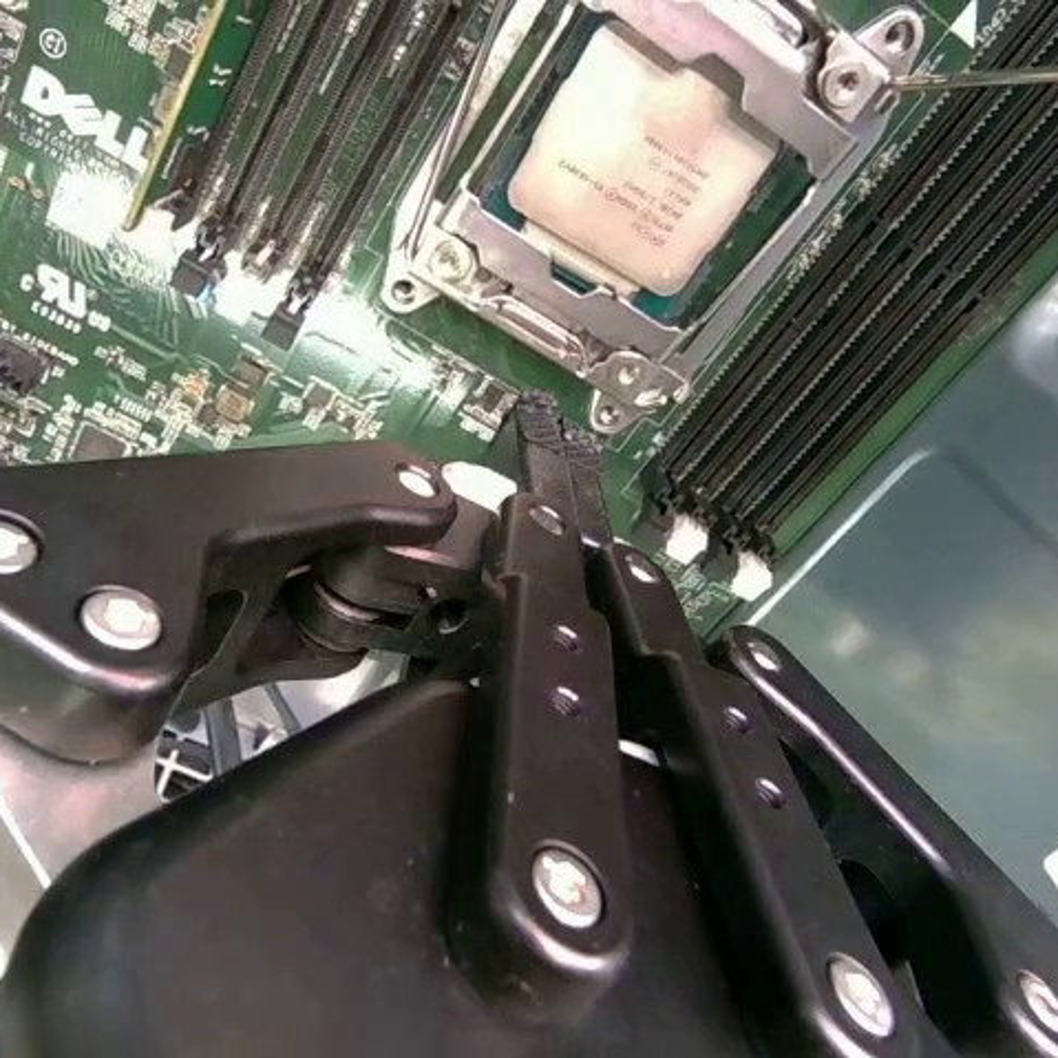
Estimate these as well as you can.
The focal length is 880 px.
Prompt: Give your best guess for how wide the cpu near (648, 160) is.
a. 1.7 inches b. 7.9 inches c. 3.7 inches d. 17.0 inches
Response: a

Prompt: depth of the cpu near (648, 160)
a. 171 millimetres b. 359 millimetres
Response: a

